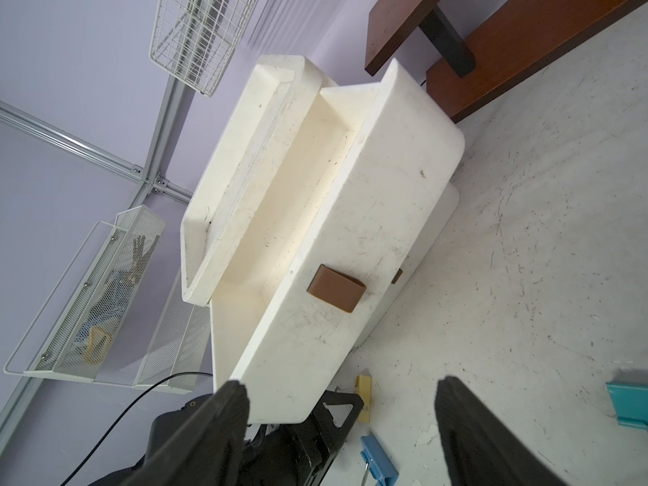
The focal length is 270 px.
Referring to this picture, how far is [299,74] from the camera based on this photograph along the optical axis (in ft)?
0.81

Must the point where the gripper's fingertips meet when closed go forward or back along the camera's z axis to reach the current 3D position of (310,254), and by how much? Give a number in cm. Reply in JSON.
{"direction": "forward", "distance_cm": 7.7}

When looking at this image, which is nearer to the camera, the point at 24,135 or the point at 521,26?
the point at 521,26

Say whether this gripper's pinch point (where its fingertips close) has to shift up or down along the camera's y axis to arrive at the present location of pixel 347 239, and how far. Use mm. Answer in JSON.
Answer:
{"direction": "up", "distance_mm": 51}

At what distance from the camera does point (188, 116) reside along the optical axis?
631mm

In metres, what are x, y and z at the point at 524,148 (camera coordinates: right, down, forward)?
(0.243, -0.107, 0.314)

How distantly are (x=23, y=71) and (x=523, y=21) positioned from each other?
91.5 centimetres

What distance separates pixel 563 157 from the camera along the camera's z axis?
0.27 metres

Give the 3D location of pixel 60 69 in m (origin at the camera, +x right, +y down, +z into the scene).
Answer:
(-0.530, -0.325, 0.571)

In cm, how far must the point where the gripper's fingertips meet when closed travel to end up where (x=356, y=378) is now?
34.2

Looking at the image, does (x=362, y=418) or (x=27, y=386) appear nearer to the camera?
(x=362, y=418)

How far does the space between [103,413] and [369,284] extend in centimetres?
68.1

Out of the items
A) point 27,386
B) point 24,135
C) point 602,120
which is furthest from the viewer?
point 24,135

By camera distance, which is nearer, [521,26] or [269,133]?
[269,133]

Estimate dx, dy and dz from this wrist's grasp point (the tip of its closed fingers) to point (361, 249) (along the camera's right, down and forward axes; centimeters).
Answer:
(2.0, -4.5, 8.9)

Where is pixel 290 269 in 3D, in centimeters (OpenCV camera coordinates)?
(-2.2, 1.6, 17.9)

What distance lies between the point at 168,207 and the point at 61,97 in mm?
295

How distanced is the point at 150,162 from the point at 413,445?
31.47 inches

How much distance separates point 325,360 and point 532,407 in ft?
0.61

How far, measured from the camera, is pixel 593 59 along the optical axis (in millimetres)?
281

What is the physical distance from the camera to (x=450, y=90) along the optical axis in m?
0.43

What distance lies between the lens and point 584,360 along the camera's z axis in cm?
20.9

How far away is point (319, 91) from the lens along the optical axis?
9.95 inches

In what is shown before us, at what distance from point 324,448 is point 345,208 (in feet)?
0.80

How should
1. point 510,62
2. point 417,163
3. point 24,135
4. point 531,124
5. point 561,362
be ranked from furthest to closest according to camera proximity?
point 24,135
point 510,62
point 531,124
point 561,362
point 417,163

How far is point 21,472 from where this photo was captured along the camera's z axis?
0.51 metres

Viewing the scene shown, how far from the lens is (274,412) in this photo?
213 mm
